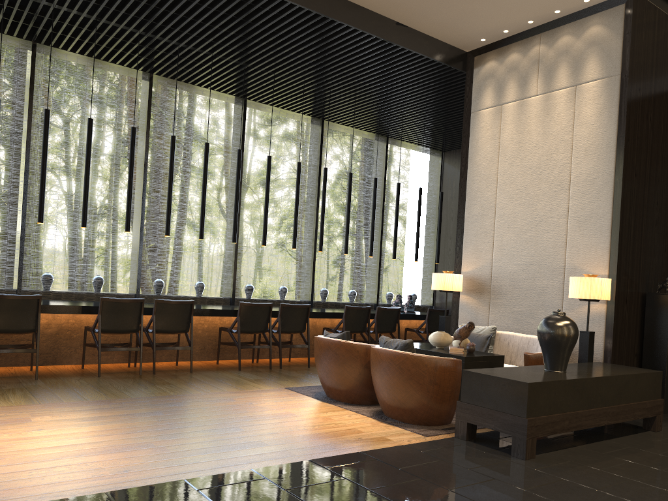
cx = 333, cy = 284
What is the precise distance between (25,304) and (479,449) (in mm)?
4409

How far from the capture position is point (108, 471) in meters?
3.17

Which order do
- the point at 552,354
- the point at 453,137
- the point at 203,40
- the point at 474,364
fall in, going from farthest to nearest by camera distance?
the point at 453,137 > the point at 203,40 > the point at 474,364 > the point at 552,354

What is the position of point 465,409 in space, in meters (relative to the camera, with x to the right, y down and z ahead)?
(0.97, 0.92, 4.27)

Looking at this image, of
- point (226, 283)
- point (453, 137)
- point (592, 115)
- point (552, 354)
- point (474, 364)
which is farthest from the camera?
point (453, 137)

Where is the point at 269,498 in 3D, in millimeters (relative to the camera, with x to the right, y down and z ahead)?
(-326, 1074, 2897)

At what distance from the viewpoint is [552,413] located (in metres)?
4.05

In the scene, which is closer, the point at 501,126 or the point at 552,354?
the point at 552,354

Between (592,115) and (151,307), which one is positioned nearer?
(592,115)

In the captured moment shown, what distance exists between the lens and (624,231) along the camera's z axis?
5.77m

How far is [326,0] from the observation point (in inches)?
240

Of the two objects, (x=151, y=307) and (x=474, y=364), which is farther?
(x=151, y=307)

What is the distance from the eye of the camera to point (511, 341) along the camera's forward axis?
250 inches

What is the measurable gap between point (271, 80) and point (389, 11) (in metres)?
2.29

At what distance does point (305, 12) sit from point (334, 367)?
12.4 feet

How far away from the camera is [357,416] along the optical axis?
192 inches

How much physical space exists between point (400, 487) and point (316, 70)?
616 centimetres

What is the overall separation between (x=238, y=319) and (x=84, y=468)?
12.6 ft

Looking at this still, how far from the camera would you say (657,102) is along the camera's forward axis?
6.08m

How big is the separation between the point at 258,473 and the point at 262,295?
20.7 ft

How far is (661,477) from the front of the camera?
12.0 feet

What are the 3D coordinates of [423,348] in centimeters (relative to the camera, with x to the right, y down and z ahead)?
(89, 63, 572)

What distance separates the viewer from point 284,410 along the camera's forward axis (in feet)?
16.2
